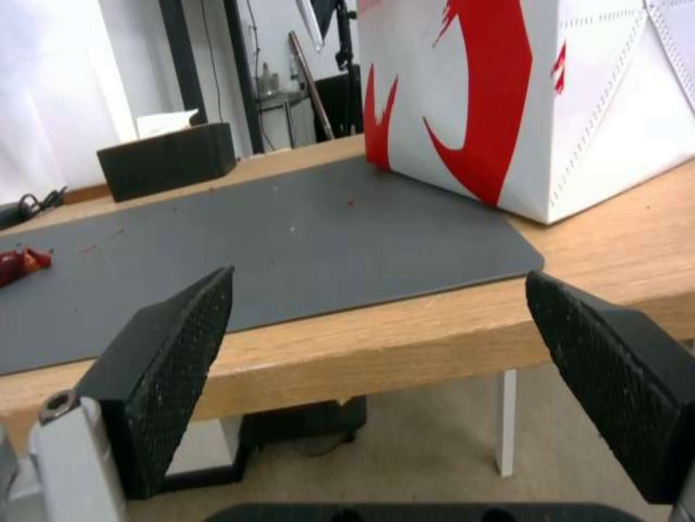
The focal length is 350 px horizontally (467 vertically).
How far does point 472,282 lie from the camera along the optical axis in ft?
0.671

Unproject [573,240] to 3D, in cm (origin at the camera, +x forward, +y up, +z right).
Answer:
(22.4, 1.3, 14.4)

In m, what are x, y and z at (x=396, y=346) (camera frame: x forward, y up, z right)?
(0.177, -0.030, 0.024)

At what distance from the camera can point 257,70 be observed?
2.151 metres

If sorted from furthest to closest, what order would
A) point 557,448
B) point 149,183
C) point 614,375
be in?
1. point 557,448
2. point 149,183
3. point 614,375

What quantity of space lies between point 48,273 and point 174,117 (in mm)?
388

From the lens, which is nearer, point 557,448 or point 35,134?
point 35,134

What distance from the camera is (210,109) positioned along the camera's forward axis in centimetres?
115.1

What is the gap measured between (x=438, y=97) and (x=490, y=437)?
100.7 cm

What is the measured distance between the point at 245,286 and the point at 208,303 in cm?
16.8

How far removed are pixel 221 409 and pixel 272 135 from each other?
173.1 cm

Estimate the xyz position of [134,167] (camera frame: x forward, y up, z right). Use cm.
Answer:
(66.6, 14.4, -41.1)

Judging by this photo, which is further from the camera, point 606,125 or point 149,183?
point 149,183

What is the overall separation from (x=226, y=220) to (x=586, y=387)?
1.287ft

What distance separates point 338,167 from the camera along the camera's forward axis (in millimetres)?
543

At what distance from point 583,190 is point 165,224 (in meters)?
0.461

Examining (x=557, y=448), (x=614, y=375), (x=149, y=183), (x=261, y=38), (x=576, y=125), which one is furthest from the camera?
(x=261, y=38)

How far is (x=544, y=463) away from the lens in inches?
39.31

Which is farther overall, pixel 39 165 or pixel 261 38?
pixel 261 38

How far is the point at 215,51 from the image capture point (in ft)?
3.984

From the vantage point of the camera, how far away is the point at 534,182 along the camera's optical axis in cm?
24.3

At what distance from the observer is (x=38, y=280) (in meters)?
0.370

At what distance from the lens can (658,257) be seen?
0.626 ft
